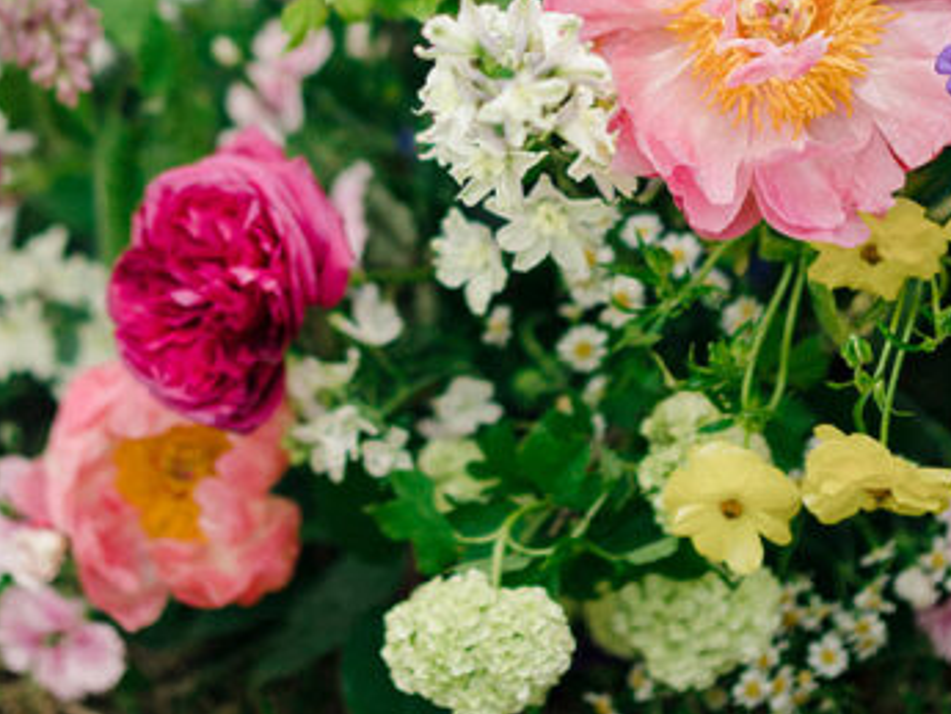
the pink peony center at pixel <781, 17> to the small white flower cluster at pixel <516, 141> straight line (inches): 3.0
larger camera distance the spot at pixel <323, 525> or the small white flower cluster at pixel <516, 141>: spot at pixel <323, 525>
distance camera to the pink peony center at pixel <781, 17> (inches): 34.6
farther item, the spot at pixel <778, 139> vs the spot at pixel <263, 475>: spot at pixel <263, 475>
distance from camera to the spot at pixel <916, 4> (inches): 35.0
